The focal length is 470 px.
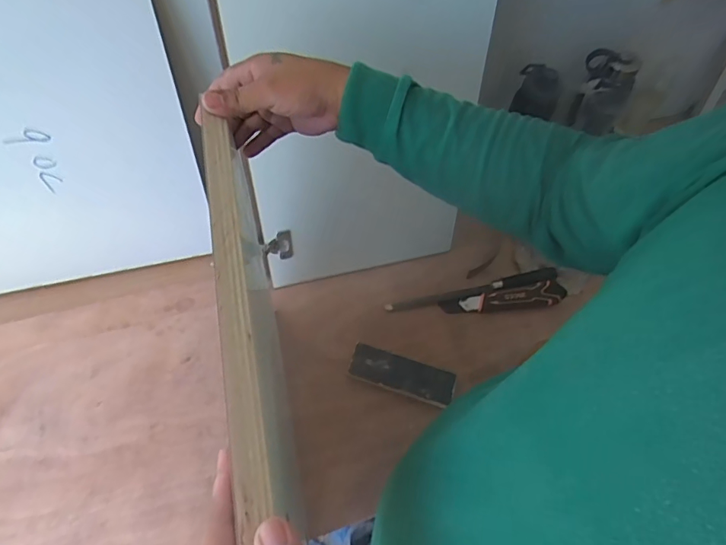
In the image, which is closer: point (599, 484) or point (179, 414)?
point (599, 484)

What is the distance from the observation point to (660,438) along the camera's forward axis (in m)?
0.194

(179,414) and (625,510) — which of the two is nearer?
(625,510)

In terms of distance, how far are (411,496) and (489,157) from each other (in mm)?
289

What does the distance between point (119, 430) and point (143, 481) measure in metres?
0.088

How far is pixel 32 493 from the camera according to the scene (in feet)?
2.197

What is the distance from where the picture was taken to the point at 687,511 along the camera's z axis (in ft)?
0.572

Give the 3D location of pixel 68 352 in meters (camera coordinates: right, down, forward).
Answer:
(-0.483, 0.131, 0.770)

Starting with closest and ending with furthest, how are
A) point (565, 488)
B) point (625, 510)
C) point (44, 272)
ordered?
point (625, 510), point (565, 488), point (44, 272)

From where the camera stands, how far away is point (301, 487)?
27.50 inches

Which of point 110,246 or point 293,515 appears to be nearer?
point 293,515

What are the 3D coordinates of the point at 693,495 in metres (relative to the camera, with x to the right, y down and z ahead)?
(0.123, 0.083, 0.174)

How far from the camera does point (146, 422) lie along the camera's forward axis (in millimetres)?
727

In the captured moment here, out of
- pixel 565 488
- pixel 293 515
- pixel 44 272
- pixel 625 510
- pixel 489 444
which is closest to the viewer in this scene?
pixel 625 510

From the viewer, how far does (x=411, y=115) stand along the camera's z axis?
42.7 centimetres

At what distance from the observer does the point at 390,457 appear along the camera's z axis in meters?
0.733

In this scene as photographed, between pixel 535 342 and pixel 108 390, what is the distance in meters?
0.708

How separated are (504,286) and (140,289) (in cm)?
65.8

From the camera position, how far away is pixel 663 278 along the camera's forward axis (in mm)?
229

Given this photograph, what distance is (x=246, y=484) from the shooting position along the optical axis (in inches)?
10.66

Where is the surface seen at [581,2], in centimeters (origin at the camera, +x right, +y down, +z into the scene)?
(36.8, -45.5, 79.3)

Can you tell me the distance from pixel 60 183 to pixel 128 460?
429mm

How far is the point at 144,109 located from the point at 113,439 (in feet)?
1.609
